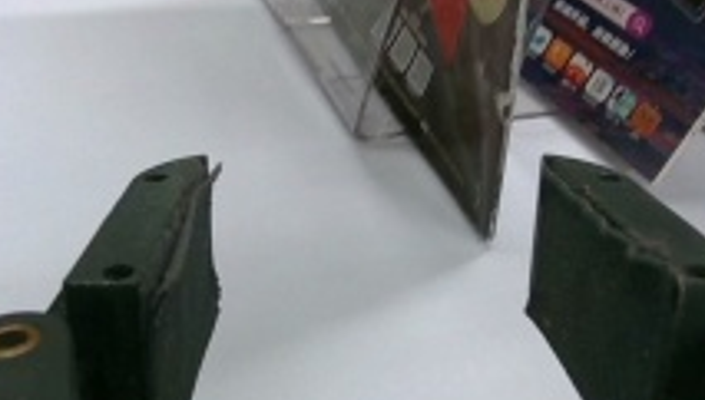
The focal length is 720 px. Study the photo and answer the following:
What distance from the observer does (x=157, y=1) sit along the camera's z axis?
386mm

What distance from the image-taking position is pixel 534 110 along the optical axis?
1.264 feet

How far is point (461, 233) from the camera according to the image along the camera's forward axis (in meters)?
0.31

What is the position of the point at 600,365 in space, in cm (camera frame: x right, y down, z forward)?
(3.0, 2.0, 8.8)

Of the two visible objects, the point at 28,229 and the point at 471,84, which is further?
the point at 471,84

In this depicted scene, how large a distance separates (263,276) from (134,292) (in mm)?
196

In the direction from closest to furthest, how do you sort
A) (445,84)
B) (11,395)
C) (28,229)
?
(11,395) → (28,229) → (445,84)

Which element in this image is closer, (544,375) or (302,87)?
(544,375)

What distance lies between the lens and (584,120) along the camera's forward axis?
0.37 m

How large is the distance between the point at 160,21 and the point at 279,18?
0.07 meters

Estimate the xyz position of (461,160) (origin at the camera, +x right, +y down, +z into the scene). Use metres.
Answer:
(0.046, -0.017, 0.307)

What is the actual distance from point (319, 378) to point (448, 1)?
0.483 feet

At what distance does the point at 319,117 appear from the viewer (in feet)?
1.12

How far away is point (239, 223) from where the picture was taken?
11.07 inches

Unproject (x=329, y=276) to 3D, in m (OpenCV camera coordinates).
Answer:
(-0.009, 0.028, 0.272)

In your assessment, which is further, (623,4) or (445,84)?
(623,4)

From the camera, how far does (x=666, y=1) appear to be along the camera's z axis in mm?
330

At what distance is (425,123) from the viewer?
0.33 meters

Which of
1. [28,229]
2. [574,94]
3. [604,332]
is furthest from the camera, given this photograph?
[574,94]

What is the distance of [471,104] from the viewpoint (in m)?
0.28

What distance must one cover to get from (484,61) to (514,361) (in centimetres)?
10.9

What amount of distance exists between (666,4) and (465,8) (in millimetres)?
124

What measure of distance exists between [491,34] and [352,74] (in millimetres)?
129
